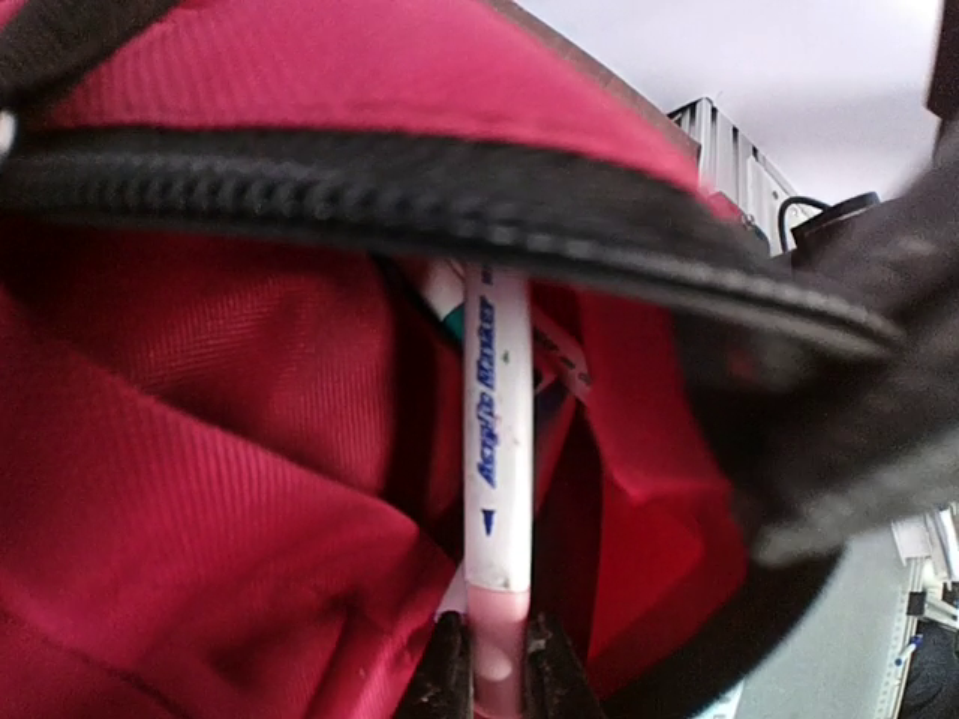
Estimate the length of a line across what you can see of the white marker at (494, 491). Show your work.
Physical span: about 1.2 cm
Edges: (465, 491), (533, 492)
Span in pixels = sqrt((533 - 465)^2 + (492 - 491)^2) = 68 px
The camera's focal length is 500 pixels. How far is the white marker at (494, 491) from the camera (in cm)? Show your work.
Depth = focal length * physical span / span in pixels = 500 * 1.2 / 68 = 8.8 cm
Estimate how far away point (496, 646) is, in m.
0.081
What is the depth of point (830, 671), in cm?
31.6
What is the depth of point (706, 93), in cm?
37.6
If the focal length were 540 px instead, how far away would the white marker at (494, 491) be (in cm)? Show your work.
Depth = focal length * physical span / span in pixels = 540 * 1.2 / 68 = 9.5 cm
